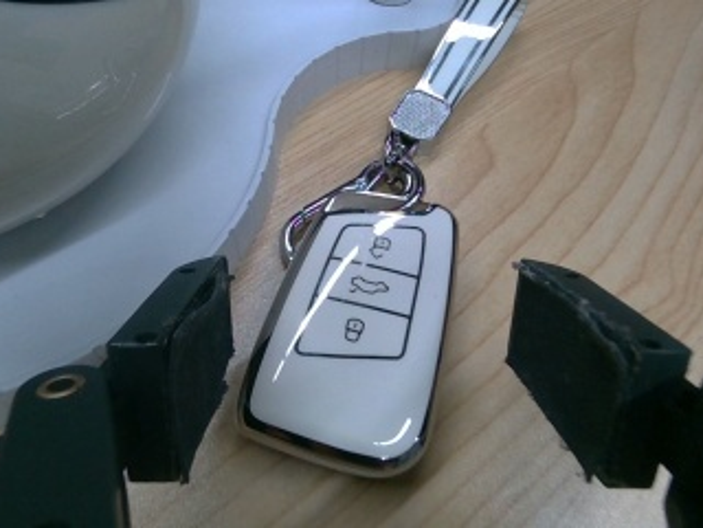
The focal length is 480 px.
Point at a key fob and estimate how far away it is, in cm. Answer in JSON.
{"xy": [343, 368], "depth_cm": 9.9}
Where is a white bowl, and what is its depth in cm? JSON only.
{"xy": [12, 86], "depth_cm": 6.8}
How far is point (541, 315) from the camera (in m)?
0.086
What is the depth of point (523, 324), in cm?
9.2
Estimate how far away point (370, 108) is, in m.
0.163
